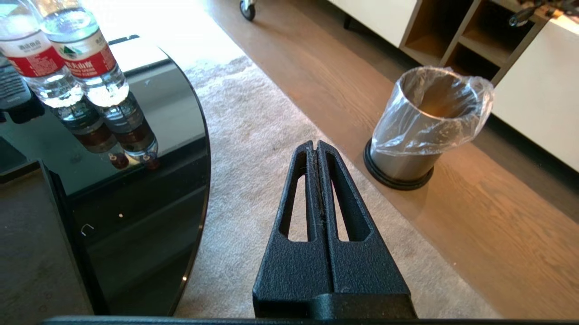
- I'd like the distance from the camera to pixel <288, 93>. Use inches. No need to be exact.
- around 46 inches
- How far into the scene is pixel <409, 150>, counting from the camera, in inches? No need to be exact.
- around 28 inches
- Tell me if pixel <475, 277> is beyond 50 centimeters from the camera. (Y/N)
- Y
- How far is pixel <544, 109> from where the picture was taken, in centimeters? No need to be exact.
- around 85 centimeters
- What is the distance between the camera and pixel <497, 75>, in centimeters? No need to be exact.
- around 91 centimeters
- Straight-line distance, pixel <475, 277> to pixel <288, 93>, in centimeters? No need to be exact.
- around 86 centimeters
